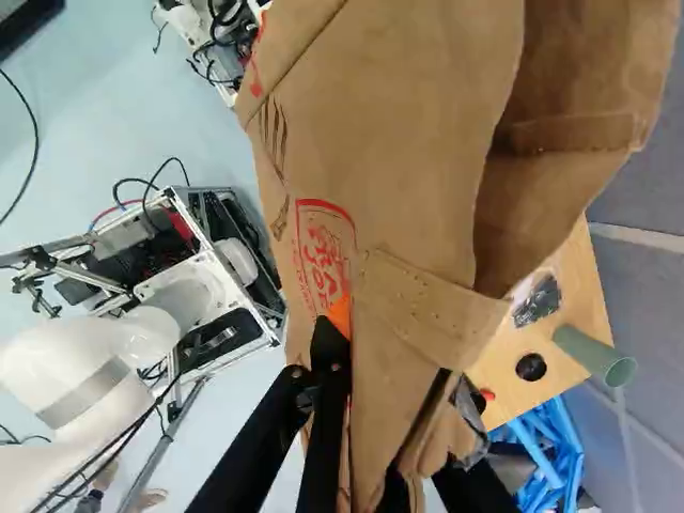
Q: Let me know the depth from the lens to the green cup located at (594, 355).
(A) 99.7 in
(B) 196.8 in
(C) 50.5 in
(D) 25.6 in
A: D
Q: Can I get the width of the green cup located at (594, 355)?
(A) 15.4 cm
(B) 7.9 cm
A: B
